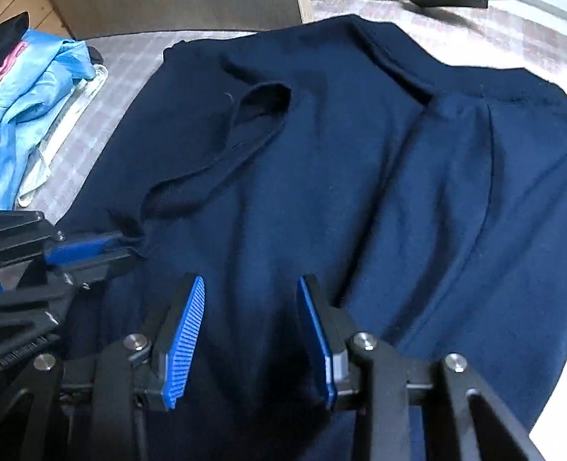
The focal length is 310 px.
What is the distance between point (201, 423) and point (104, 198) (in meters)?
0.160

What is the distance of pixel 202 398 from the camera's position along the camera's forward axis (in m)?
0.135

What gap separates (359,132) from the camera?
0.546ft

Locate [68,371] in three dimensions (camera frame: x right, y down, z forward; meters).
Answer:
(-0.054, 0.038, 0.061)

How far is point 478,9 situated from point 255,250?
0.797 feet

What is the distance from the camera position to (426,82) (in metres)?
0.159

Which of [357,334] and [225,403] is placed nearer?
[357,334]

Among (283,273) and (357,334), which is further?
(283,273)

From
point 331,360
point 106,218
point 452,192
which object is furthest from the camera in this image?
point 106,218

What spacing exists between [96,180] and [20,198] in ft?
0.467

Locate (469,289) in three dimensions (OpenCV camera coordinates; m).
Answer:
(0.081, 0.027, 0.117)

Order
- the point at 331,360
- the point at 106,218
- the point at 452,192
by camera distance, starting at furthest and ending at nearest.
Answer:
the point at 106,218 → the point at 452,192 → the point at 331,360

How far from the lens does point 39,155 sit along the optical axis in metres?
0.243

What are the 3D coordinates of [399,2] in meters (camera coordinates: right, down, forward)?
(0.100, -0.177, 0.190)

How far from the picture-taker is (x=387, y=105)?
167 millimetres

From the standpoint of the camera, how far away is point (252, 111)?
0.186 m

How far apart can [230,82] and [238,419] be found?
0.211 metres

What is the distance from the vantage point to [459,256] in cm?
11.9

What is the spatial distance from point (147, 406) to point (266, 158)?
0.139 metres

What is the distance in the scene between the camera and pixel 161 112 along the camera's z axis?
21.2 cm

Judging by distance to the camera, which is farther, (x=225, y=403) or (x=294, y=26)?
(x=294, y=26)

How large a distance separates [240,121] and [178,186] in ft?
0.185

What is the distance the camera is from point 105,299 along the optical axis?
168 millimetres
